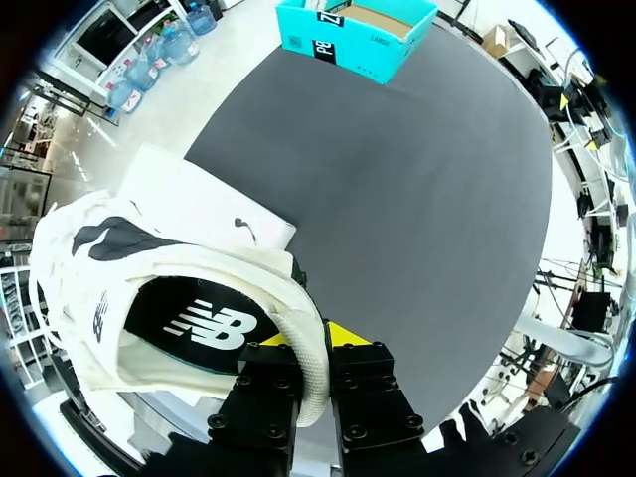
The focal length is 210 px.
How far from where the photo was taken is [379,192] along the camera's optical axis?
0.372 m

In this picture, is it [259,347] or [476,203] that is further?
[476,203]

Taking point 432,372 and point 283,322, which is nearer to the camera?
point 283,322

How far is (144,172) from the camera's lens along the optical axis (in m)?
0.231

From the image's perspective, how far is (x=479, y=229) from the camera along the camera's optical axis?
14.63 inches

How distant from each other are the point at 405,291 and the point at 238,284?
367 mm

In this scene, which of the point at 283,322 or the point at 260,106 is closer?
the point at 283,322

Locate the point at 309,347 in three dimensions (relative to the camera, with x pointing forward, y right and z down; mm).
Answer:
(80, -3, 43)

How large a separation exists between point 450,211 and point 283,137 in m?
0.372

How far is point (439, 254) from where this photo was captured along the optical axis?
37.4 centimetres

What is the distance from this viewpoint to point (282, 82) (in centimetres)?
36.8

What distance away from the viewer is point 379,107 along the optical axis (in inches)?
14.47

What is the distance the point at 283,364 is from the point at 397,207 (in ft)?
1.186

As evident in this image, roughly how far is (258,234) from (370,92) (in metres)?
0.386

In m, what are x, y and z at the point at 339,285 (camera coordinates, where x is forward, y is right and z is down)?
(0.377, 0.042, 0.077)

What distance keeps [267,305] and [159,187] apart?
0.273 metres

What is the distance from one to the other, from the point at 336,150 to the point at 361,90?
171 mm

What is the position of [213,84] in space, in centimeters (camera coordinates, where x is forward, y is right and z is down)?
(36.8, -26.1, -40.0)

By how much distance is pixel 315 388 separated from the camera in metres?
0.074

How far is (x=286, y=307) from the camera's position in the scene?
3.47 inches

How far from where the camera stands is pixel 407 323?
1.242 feet
